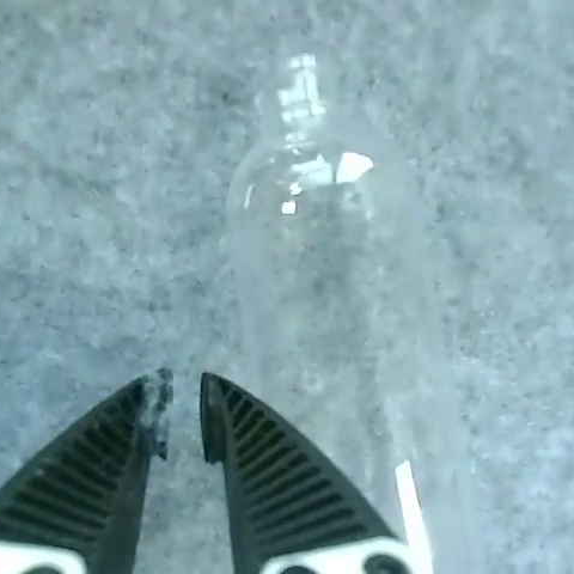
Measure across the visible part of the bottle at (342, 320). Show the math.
True size ~ 5.2 cm
Edges: (244, 336), (438, 306)
Apparent size = sqrt((438 - 244)**2 + (336 - 306)**2) = 196 px
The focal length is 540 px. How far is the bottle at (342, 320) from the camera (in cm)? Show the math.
Depth = focal length * true size / apparent size = 540 * 5.2 / 196 = 14.3 cm
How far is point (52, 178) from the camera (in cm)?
13.3
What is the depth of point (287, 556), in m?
0.08
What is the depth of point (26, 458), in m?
0.13
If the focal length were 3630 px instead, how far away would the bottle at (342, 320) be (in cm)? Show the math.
Depth = focal length * true size / apparent size = 3630 * 5.2 / 196 = 96.3 cm
